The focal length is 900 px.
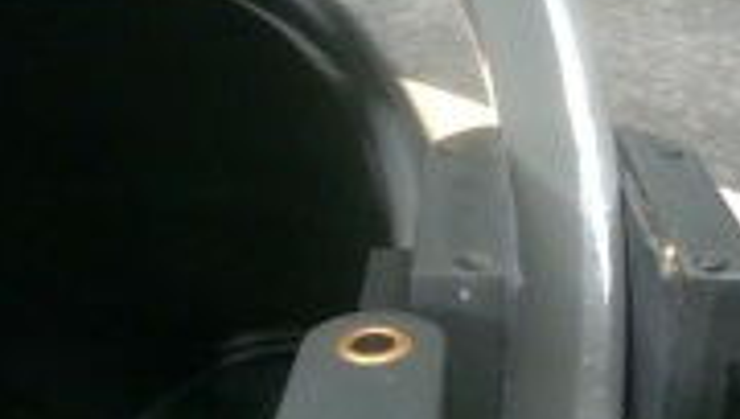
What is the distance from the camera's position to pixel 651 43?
50.00 inches

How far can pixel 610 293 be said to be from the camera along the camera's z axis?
0.278 ft

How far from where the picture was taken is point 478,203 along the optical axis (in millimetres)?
84

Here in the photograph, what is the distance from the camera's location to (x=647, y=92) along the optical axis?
123.1 cm

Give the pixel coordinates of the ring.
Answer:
[532,75]

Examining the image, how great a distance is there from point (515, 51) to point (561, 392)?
0.035 m

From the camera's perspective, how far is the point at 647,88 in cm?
123.3

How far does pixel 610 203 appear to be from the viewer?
87 millimetres

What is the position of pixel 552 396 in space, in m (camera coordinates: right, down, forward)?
(0.017, 0.017, 0.084)

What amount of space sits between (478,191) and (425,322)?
1.9 centimetres

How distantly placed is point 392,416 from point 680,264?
29 mm

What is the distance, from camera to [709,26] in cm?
126.0

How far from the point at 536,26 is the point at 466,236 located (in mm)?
26

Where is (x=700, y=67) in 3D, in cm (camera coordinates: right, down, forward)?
(47.5, -20.3, 123.1)

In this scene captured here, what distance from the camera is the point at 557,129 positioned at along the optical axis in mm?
89
